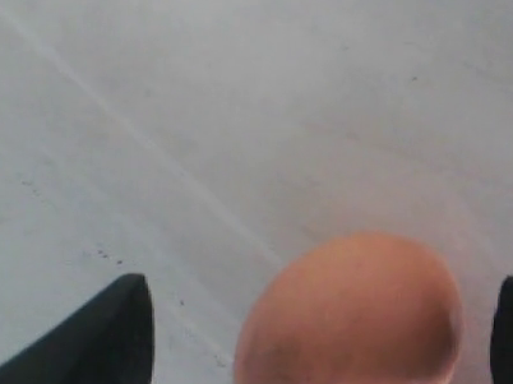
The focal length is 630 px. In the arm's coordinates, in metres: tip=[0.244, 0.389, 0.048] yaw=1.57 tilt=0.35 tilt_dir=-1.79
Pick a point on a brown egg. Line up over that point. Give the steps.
Brown egg: pixel (346, 347)
Spot straight below the gripper: (329, 315)
Offset right in the image: about 0.004 m
Offset up in the image: about -0.005 m
Image right, in the arm's axes = (cos(yaw), sin(yaw)) = (cos(1.57), sin(1.57)) = (0.001, 1.000)
Image up, in the arm's axes = (-sin(yaw), cos(yaw)) = (-1.000, 0.001)
Move = offset right * image right + offset up * image up = 0.004 * (0.001, 1.000) + (-0.005) * (-1.000, 0.001) = (0.005, 0.004) m
New position = tip + move = (0.244, 0.389) + (0.005, 0.004) = (0.249, 0.393) m
Distance to move = sqrt(0.005^2 + 0.004^2) = 0.006 m
Already lined up (within 0.02 m)? 0.006 < 0.02, so yes
